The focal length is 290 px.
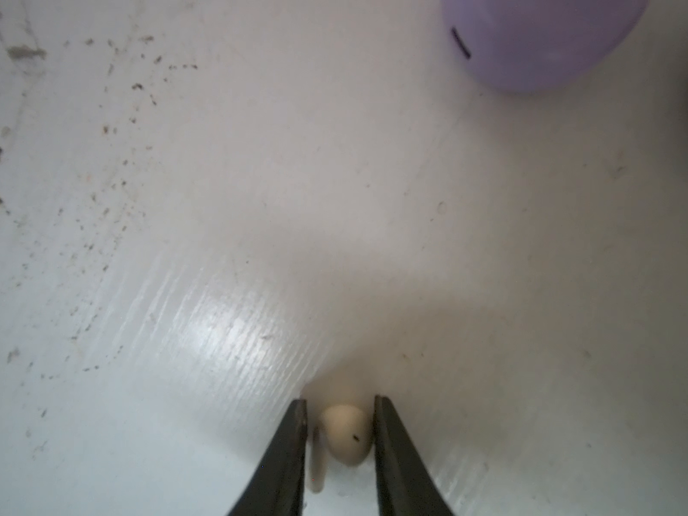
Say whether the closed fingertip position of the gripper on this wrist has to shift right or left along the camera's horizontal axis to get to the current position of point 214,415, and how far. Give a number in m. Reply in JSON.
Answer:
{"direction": "left", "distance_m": 0.042}

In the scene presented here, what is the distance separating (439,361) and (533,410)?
0.113 ft

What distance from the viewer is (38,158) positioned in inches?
3.55

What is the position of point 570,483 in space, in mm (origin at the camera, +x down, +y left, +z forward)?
(71, -76, 100)

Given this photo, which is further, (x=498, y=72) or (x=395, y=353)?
(x=395, y=353)

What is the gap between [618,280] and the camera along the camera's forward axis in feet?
0.30

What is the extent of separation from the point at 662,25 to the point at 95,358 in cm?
20.0

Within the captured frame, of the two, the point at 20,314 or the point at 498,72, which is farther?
the point at 20,314

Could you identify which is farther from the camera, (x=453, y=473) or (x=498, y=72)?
(x=453, y=473)

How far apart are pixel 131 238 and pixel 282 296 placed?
2.04 inches

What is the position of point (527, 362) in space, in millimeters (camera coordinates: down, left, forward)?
(32, -59, 96)

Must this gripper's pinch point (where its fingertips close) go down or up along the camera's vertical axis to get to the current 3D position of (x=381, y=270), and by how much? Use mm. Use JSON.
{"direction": "up", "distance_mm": 44}

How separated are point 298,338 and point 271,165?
0.05m

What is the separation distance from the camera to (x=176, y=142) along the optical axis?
3.49 inches

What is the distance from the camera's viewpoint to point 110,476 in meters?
0.10

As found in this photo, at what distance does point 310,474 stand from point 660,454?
0.12m

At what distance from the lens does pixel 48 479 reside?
0.10m

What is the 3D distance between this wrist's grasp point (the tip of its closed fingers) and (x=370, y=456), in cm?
2.0

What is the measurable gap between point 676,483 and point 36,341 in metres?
0.22

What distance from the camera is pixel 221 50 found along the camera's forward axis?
0.281 ft

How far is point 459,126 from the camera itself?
0.285 ft

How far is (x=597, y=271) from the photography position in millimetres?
91

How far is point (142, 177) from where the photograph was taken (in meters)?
0.09

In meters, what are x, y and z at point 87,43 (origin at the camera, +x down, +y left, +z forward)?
(-0.062, 0.079, 0.086)

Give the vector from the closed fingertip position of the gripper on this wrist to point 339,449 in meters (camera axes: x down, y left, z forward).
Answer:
(0.009, -0.001, -0.002)
